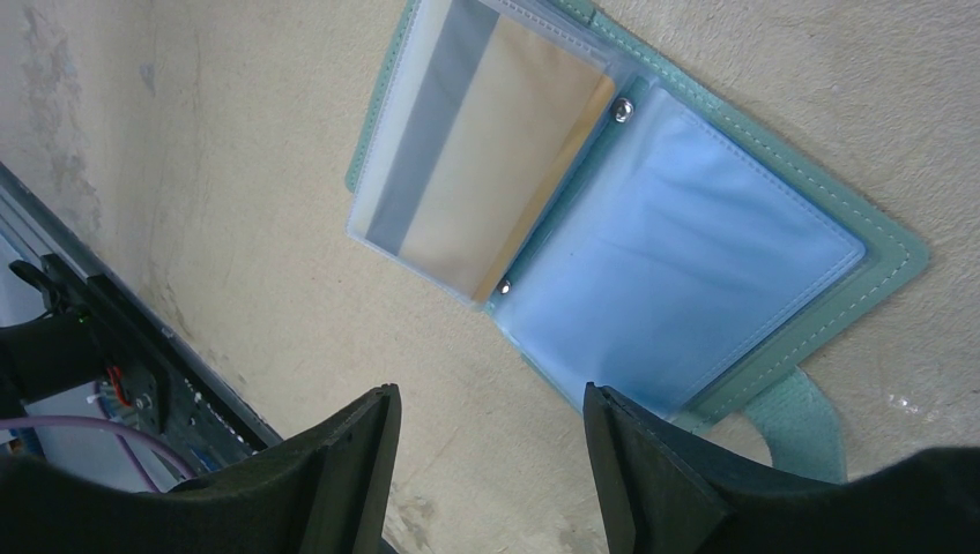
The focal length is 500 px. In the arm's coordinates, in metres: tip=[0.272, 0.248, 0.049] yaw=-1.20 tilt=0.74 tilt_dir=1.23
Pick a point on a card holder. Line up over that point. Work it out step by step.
Card holder: at (693, 266)
Where the gripper would land: (542, 367)
Error right in the image ≈ 0.045 m
Error up in the image ≈ 0.042 m
Image right, in the arm's axes = (cos(yaw), sin(yaw)) = (cos(-1.20), sin(-1.20)) = (0.362, -0.932)
Image up, in the arm's axes = (-sin(yaw), cos(yaw)) = (0.932, 0.362)
Move = error right * image right + error up * image up = 0.045 * (0.362, -0.932) + 0.042 * (0.932, 0.362) = (0.055, -0.027) m
Goal = tip + move = (0.272, 0.248) + (0.055, -0.027) = (0.327, 0.221) m
Length of the move = sqrt(0.055^2 + (-0.027)^2) = 0.061 m
Lined up before the move (within 0.02 m)? 0.061 >= 0.02, so no
